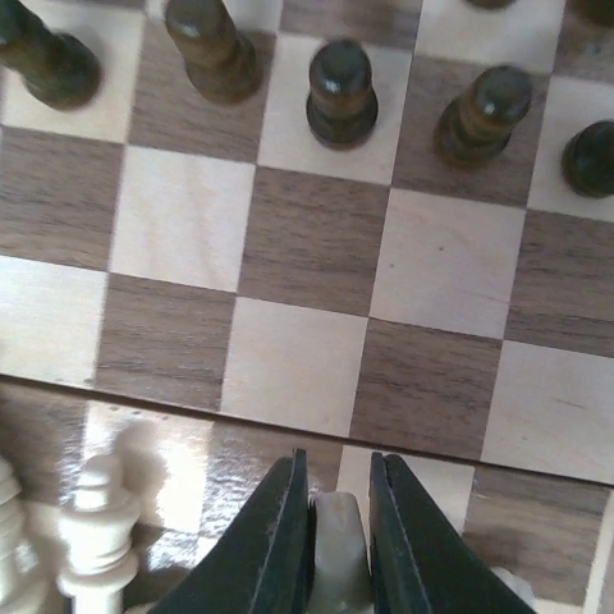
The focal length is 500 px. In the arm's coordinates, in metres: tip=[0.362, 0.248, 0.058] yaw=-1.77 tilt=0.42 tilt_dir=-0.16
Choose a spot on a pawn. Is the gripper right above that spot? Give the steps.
Pawn: pixel (606, 156)
Where the gripper would land: (339, 482)
Offset right in the picture ≈ 0.052 m
Offset up in the picture ≈ 0.061 m
Picture right, in the arm's axes = (cos(yaw), sin(yaw)) = (cos(-1.77), sin(-1.77)) = (-0.198, -0.980)
Picture up, in the arm's axes = (-sin(yaw), cos(yaw)) = (0.980, -0.198)
Move = offset right × picture right + offset up × picture up = 0.052 × (-0.198, -0.980) + 0.061 × (0.980, -0.198) = (0.049, -0.063) m
Target = tip + move = (0.362, 0.248) + (0.049, -0.063) = (0.411, 0.185) m
Length of the move = √(0.049² + (-0.063)²) = 0.080 m
Lined up (within 0.02 m)? 0.080 ≥ 0.02, so no
